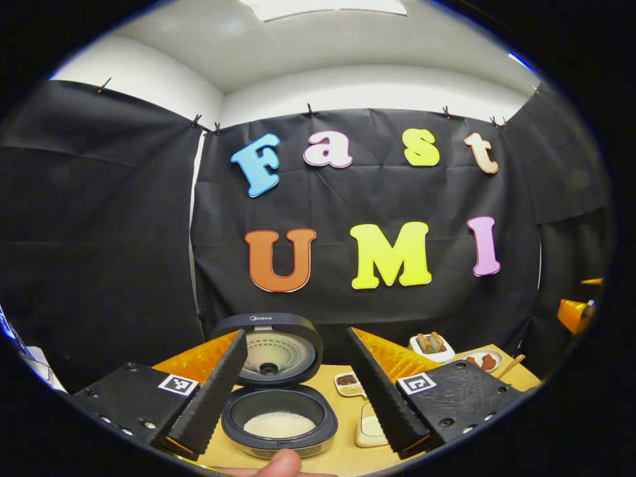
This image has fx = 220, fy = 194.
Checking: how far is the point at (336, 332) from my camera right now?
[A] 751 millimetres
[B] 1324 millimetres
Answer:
[A]
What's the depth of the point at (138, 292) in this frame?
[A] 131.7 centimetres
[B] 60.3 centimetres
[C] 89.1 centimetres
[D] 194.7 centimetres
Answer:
[B]
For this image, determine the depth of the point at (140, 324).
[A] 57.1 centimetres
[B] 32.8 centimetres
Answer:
[A]
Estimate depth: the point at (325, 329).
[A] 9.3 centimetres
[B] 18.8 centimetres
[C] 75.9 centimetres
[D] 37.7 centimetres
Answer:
[C]
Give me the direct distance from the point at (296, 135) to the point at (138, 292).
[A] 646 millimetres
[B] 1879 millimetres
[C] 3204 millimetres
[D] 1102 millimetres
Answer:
[D]
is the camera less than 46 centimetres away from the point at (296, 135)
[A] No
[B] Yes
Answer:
[A]
